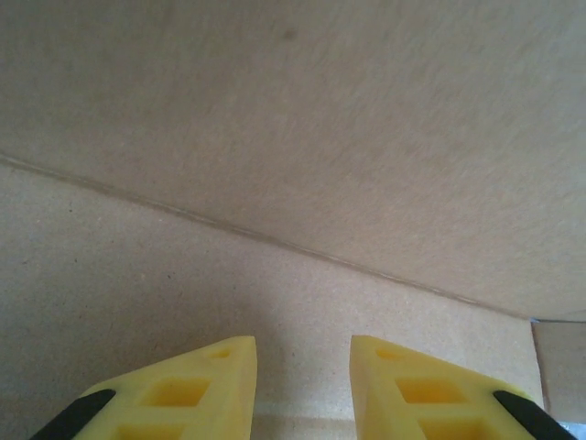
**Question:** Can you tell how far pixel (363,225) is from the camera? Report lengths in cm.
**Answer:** 10.5

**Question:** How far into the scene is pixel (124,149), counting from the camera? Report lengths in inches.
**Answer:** 3.1

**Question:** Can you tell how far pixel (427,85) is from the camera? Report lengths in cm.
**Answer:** 5.7

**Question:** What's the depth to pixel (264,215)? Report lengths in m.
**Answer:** 0.104

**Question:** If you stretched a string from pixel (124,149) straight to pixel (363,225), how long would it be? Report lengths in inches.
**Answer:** 2.6

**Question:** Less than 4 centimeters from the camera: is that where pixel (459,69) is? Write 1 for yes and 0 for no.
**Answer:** 0

